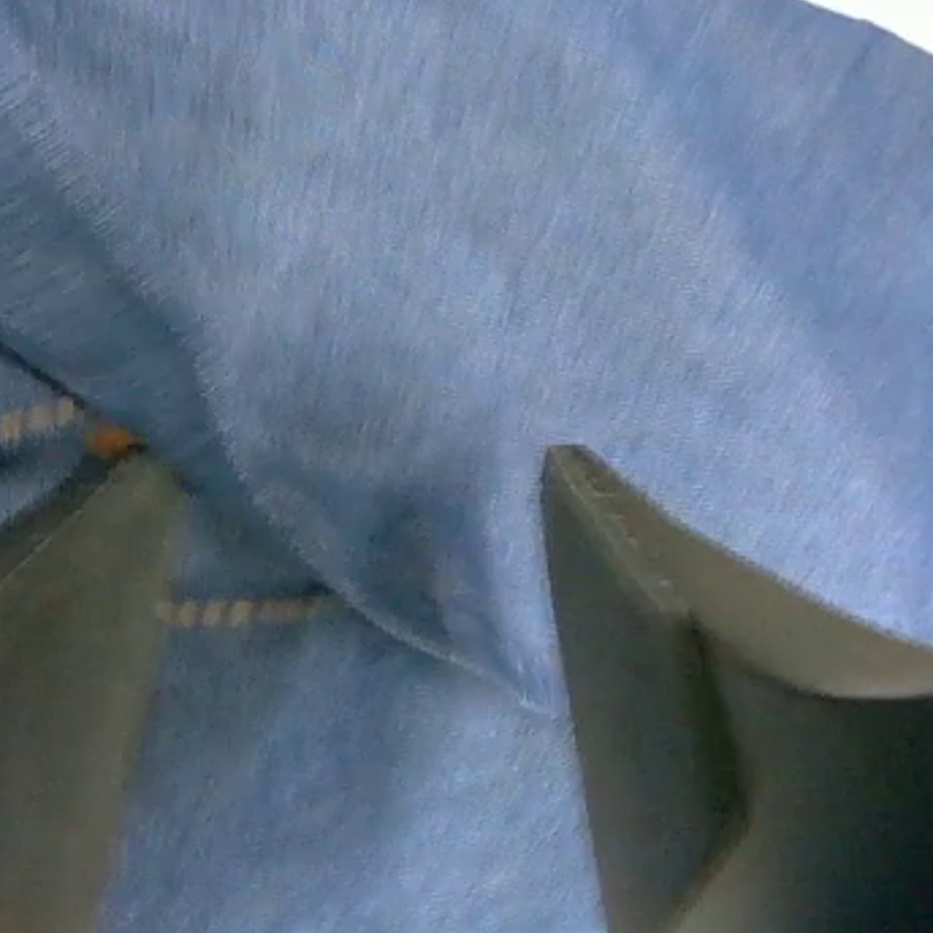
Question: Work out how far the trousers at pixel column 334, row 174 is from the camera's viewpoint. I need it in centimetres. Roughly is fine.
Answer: around 15 cm

